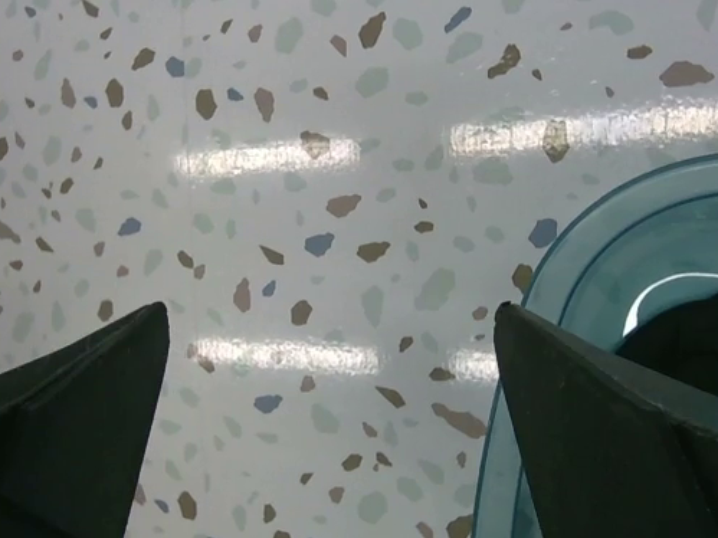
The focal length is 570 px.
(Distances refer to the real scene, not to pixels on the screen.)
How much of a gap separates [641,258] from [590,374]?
20.0 cm

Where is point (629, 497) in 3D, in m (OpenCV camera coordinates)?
(0.040, 0.034, 0.085)

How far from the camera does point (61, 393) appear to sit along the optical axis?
0.090 meters

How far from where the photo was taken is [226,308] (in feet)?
1.138

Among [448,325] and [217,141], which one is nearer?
[448,325]

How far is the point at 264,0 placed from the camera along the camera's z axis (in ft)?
1.052

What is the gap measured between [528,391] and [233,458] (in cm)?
27.1

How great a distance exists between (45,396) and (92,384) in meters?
0.017

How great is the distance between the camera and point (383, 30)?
30.1 cm

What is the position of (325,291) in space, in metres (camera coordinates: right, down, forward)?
(-0.019, 0.013, 0.325)

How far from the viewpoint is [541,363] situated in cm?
11.9

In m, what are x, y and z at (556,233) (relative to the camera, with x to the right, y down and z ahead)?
(0.097, -0.018, 0.284)

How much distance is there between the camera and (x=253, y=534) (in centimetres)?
35.5

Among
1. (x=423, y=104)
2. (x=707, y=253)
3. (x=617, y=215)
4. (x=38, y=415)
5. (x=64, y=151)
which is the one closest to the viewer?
(x=38, y=415)

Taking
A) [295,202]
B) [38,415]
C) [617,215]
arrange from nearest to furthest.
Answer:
1. [38,415]
2. [617,215]
3. [295,202]

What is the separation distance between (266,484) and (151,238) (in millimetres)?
171

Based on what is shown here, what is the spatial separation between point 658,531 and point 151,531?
0.380 metres

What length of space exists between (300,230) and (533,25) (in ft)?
0.534

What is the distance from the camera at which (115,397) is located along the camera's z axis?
0.113m

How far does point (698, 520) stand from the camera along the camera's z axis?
7.0 centimetres

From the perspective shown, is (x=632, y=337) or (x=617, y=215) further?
(x=632, y=337)

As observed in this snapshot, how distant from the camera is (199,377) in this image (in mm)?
357

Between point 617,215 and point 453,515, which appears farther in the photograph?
point 453,515
